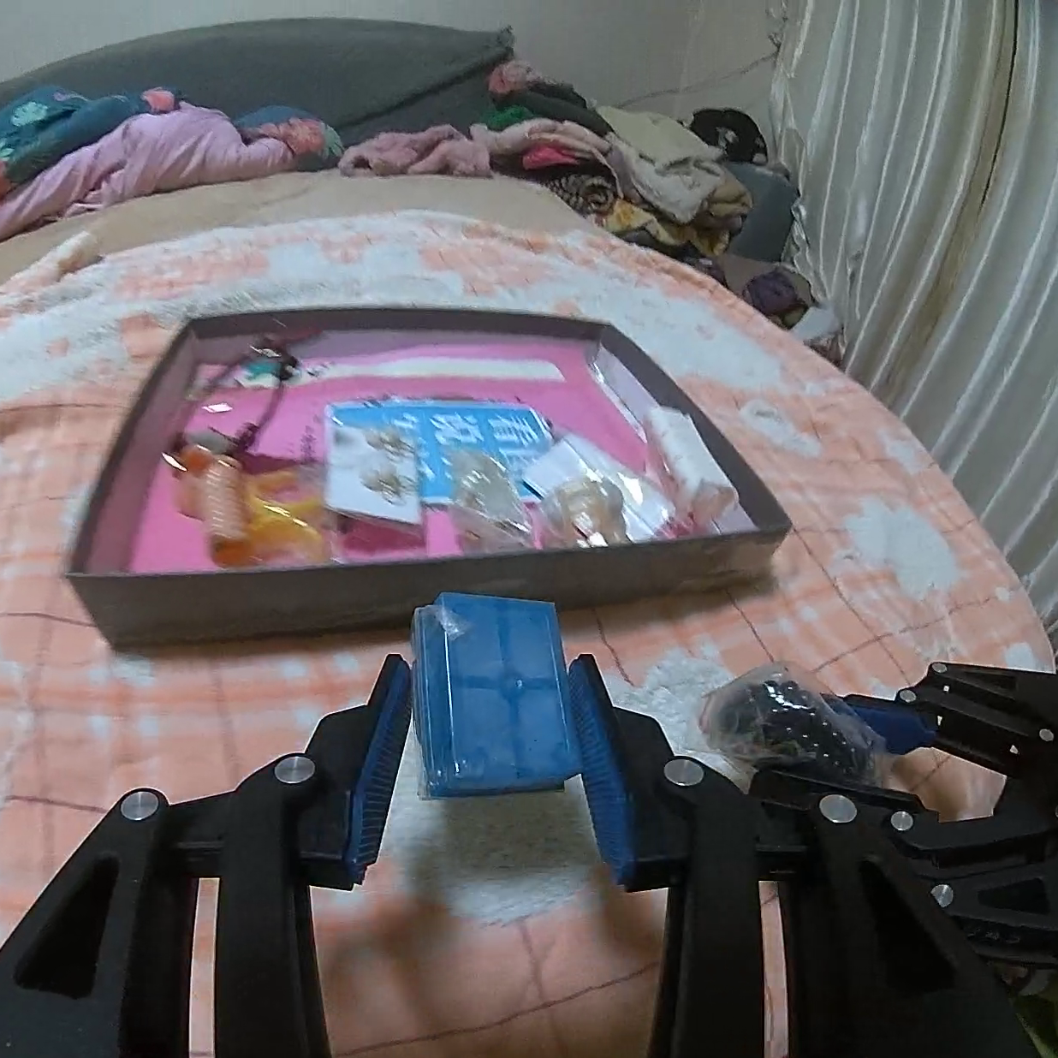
> Which one is less deep in the scene, the shallow box at column 142, row 597 or the small blue case at column 494, row 716?
The small blue case.
> Before I do anything, I need to know how wide the small blue case at column 494, row 716 is.
~3.2 cm.
